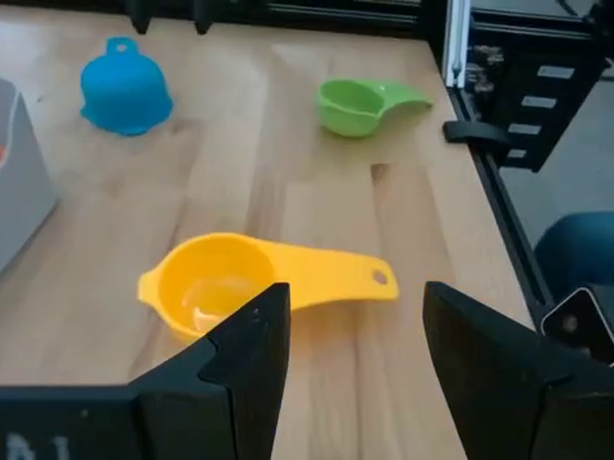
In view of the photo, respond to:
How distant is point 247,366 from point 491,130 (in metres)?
0.369

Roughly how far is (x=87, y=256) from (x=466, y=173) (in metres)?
0.288

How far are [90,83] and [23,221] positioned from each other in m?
0.132

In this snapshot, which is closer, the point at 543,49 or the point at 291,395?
the point at 291,395

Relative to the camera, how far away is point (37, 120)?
13.73 inches

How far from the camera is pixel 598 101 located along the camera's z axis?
205.3 centimetres

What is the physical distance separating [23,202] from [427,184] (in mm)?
278

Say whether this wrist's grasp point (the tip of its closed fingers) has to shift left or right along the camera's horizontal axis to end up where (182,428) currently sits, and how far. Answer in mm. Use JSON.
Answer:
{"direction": "left", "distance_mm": 26}

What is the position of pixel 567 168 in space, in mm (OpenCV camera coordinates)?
(1063, -254, 1660)

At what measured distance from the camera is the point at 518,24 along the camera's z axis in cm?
51.6

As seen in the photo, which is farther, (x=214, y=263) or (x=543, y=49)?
(x=543, y=49)

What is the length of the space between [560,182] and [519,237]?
1.557m

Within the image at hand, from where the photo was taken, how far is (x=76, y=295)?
9.48 inches

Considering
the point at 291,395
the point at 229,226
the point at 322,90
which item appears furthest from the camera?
the point at 322,90

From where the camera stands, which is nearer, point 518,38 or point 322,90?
point 322,90

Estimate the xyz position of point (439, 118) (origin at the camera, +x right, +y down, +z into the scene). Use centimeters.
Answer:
(12.6, -10.7, 39.3)

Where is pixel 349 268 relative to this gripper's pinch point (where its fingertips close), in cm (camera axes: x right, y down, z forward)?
(1.2, 0.2, 12.4)

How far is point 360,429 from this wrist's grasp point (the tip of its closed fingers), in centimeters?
12.1

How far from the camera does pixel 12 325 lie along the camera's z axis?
22.6cm

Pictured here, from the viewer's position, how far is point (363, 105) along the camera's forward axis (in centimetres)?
35.9

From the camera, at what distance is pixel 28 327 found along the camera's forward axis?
22.6 centimetres

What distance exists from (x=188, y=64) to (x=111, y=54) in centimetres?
9.4

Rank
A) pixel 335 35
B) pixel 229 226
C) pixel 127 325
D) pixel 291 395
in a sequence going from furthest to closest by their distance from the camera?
pixel 335 35 → pixel 229 226 → pixel 127 325 → pixel 291 395

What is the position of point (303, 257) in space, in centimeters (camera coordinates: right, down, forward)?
(-0.2, 1.5, 23.0)

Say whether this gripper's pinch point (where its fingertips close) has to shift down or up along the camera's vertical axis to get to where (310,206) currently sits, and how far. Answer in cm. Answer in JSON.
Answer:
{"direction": "up", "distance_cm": 3.7}

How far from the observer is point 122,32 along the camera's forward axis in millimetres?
465

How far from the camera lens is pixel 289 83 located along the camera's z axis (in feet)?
1.361
